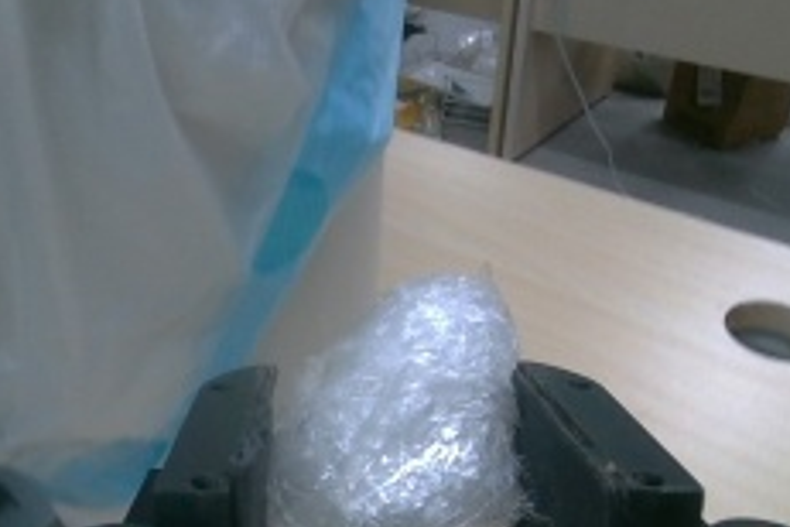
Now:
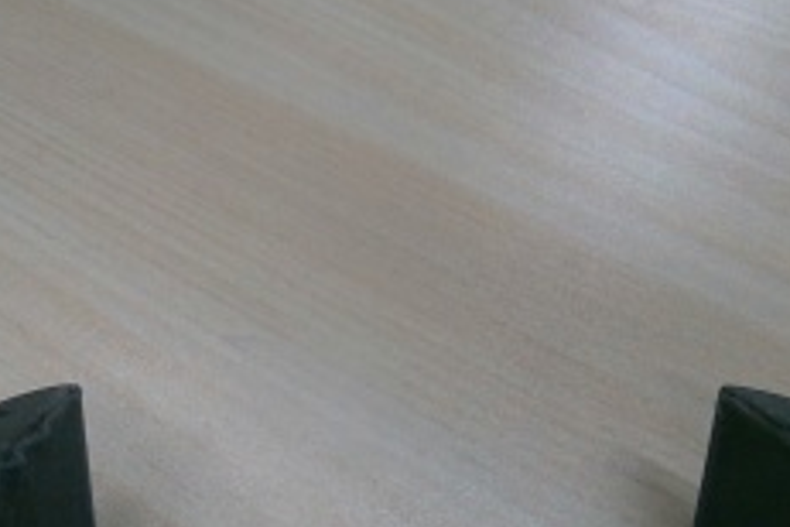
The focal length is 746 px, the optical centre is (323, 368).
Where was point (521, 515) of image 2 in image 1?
out of view
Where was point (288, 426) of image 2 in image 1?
out of view
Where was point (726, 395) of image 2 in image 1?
on the gripper
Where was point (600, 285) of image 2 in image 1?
out of view
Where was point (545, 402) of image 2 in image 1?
out of view
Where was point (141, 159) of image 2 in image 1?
out of view
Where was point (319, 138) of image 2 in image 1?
out of view
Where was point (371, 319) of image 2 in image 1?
out of view
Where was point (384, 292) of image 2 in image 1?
out of view
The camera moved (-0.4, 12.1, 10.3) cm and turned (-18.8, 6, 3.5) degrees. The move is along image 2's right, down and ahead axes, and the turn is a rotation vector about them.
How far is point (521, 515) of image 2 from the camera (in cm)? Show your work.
Match in image 1: out of view, so can't triangulate
Depth ~ 10.7 cm
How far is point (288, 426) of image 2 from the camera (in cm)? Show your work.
Match in image 1: out of view, so can't triangulate
Depth ~ 11.4 cm
